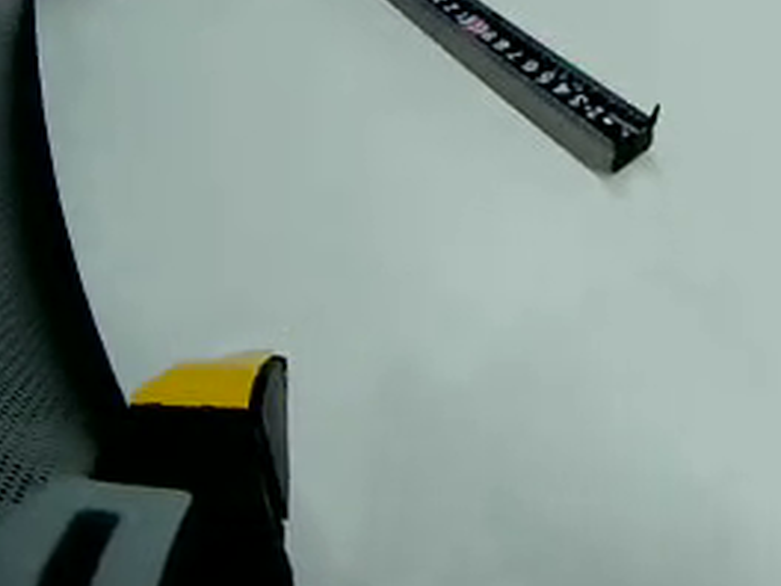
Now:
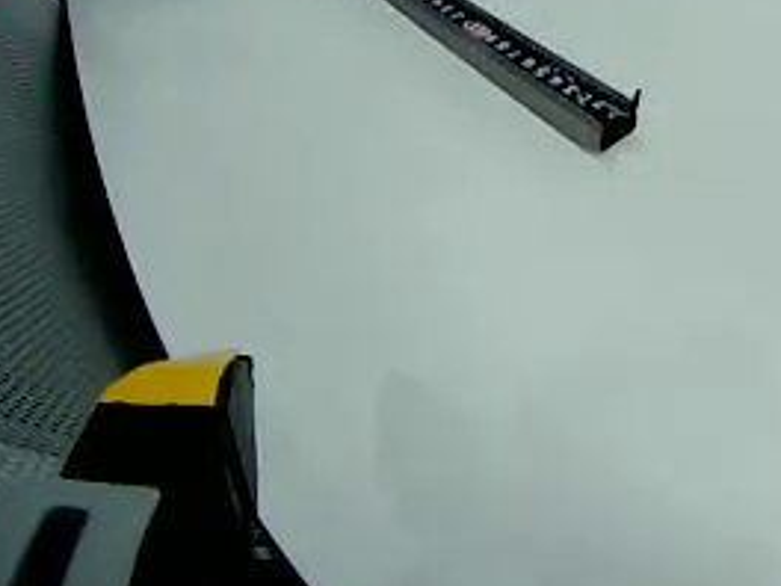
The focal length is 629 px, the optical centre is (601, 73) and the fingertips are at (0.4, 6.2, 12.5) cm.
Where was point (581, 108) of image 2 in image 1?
[590, 122]
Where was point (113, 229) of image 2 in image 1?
[64, 236]
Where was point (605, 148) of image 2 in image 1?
[616, 169]
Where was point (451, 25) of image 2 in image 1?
[444, 18]
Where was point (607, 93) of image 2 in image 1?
[620, 106]
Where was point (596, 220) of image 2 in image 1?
[600, 247]
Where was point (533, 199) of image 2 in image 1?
[530, 222]
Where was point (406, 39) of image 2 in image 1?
[395, 31]
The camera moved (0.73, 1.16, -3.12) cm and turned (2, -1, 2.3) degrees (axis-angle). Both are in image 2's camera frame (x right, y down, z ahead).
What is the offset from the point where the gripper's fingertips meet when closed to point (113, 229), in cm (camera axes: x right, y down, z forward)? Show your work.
In image 1: (64, 236)
Lens distortion: too large to triangulate
Estimated depth ≈ 22.9 cm
Right of the camera ≈ -23.6 cm
Down from the camera ≈ 7.5 cm
Offset = (right, down, depth) - fingertips = (-23.6, 7.5, 22.9) - (0.4, 6.2, 12.5) = (-24.0, 1.3, 10.4) cm
Between the fingers? no
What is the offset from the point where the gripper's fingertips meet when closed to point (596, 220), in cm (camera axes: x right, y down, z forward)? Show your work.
In image 1: (600, 247)
Lens distortion: small
With the camera's turn undone = (600, 247) rotated by (-2, 1, -2.3) degrees = (619, 271)
Disparity in y = 271 - 220 = 51 px
Pixels from centre = 271 - 73 = 198 px
Depth = (focal length · move down - pixels from centre · move ahead) / disparity = (629 · 1.16 - 198 · (-3.12)) / 51 = (729.64 - (-617.76)) / 51 = 1347.4 / 51 = 26.4 cm
Right of the camera = (x - centre x) · depth / focal length = (596 - 601) · 26.4 / 629 = -0.2 cm
Down from the camera = (y - centre y) · depth / focal length = (220 - 73) · 26.4 / 629 = 6.2 cm
Offset = (right, down, depth) - fingertips = (-0.2, 6.2, 26.4) - (0.4, 6.2, 12.5) = (-0.6, 0.0, 13.9) cm
Between the fingers? no
